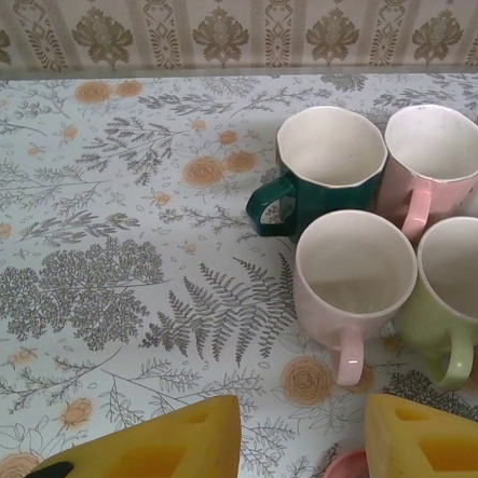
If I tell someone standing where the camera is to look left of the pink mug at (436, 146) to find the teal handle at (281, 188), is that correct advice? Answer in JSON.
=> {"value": "yes"}
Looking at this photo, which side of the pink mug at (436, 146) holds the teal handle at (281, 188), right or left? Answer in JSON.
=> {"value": "left"}
